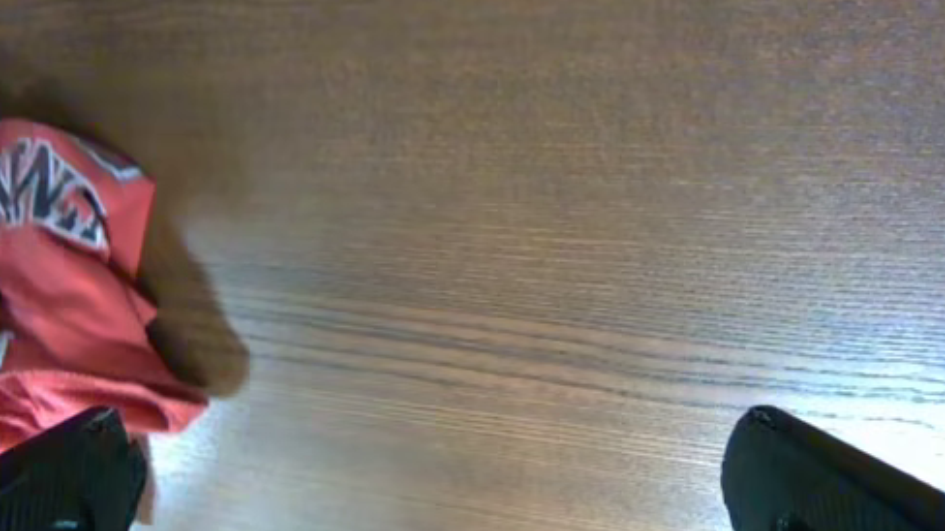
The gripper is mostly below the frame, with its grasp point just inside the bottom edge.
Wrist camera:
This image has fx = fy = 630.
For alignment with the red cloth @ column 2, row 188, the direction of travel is left.
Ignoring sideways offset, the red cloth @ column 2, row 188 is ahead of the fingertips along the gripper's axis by 22.6 centimeters.
